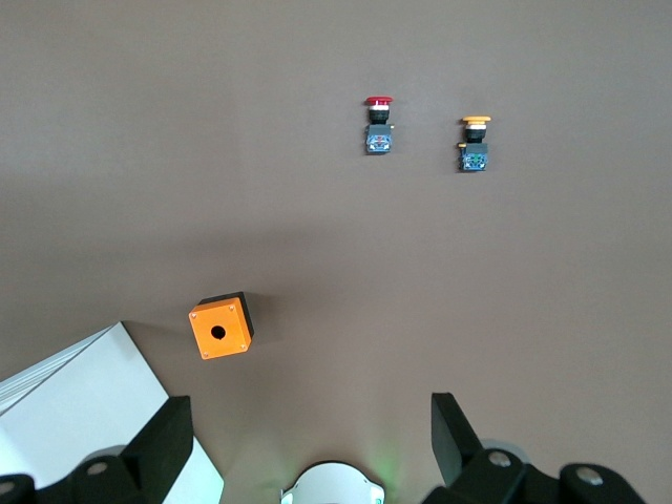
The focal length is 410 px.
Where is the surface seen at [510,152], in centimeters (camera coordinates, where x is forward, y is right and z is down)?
(61.2, 26.1, -15.3)

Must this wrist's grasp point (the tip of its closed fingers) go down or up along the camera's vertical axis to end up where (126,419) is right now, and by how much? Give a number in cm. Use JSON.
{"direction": "down", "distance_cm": 17.3}

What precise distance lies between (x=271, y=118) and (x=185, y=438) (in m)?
0.527

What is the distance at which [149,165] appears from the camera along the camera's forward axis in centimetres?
60.9

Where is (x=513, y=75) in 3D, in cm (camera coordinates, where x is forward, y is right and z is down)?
(58.8, 25.6, -26.1)

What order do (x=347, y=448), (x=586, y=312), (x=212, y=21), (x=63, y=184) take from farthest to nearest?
(x=347, y=448)
(x=586, y=312)
(x=63, y=184)
(x=212, y=21)

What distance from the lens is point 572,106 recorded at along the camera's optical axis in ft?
1.964

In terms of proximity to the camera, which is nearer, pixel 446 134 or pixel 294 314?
pixel 446 134

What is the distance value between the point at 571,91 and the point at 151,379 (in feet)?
2.604

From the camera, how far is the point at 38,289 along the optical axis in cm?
64.8

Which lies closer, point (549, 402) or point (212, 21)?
point (212, 21)

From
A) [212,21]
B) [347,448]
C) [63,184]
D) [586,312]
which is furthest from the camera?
[347,448]

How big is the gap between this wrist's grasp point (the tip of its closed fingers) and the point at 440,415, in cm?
5.3

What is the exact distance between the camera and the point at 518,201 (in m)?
0.629

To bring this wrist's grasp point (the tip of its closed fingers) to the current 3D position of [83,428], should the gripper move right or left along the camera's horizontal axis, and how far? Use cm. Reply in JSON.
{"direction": "left", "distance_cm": 29.7}

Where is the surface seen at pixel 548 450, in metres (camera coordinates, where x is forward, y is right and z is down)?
(0.730, 0.381, 0.358)

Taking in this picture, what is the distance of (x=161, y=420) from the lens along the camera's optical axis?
0.130 metres

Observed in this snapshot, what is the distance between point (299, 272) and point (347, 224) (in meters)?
0.108

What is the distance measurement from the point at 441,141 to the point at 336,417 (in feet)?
1.614

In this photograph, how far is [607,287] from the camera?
662 millimetres

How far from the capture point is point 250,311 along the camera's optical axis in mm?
663

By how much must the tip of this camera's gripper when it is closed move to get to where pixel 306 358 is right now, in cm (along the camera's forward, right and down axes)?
(52.0, -4.4, 11.7)

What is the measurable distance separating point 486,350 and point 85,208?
0.684 m

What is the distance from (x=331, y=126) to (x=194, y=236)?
10.65 inches

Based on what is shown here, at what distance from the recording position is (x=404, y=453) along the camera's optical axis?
727mm

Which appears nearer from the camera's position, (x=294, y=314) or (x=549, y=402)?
(x=294, y=314)

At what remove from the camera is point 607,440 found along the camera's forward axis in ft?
2.385
